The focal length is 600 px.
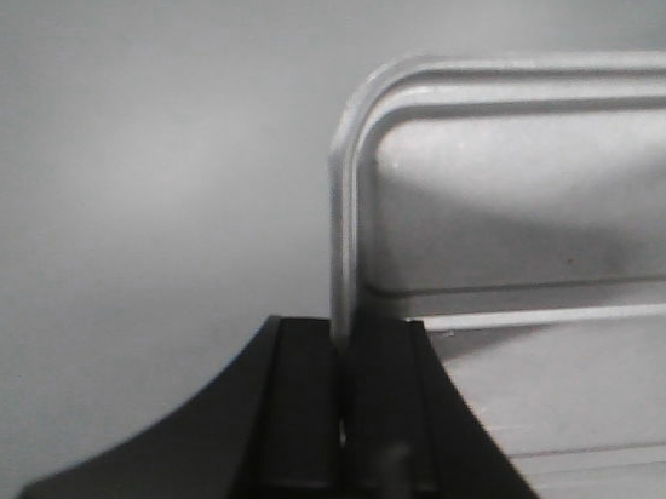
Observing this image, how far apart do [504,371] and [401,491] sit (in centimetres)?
11.6

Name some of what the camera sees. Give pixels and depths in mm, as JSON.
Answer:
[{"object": "tray", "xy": [540, 211], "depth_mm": 146}]

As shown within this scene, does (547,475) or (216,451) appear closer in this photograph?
(216,451)

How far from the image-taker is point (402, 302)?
0.145 m

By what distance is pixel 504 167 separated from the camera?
0.462 feet

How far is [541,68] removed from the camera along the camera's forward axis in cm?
12.8

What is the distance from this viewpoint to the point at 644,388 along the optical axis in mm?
192

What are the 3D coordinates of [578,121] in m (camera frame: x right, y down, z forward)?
(0.058, -0.030, 0.140)

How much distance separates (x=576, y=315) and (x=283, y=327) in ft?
0.276

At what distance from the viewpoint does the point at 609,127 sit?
142 mm

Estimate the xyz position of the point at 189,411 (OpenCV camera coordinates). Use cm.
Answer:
(-2.0, 2.2, 8.3)

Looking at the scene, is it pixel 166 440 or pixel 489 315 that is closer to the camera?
pixel 166 440

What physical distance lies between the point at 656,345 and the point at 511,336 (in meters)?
0.048

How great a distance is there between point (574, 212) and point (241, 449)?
0.355 ft

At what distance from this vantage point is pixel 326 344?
111 millimetres

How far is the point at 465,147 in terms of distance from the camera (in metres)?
0.138

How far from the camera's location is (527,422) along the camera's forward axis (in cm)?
19.6

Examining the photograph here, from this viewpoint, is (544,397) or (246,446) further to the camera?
(544,397)
